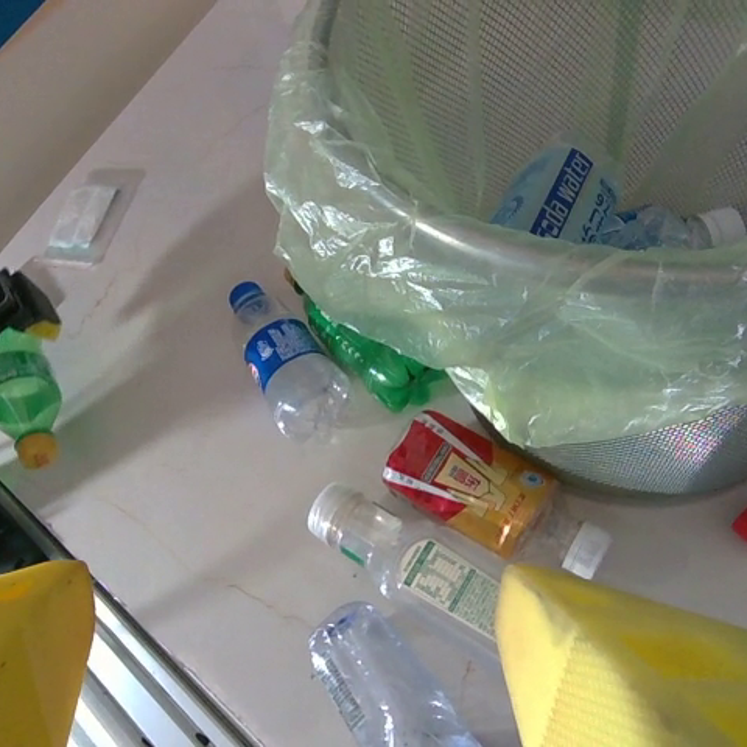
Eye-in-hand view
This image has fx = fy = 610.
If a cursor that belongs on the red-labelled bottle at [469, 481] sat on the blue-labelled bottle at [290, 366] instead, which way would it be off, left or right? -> left
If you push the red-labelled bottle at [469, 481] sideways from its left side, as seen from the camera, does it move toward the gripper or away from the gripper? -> away from the gripper
